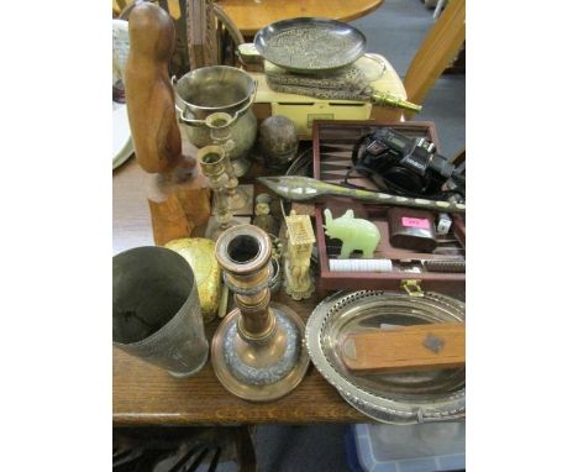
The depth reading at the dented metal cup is 66.2 centimetres.
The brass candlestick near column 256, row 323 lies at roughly 62.2 centimetres from the camera.
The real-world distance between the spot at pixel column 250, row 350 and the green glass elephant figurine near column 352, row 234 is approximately 20.0 centimetres.
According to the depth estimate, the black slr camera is 80.0 centimetres from the camera.
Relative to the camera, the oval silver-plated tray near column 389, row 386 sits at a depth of 64.1 centimetres.
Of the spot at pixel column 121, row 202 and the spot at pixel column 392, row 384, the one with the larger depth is the spot at pixel column 121, row 202.
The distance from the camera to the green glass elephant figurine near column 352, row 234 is 70.8 centimetres.
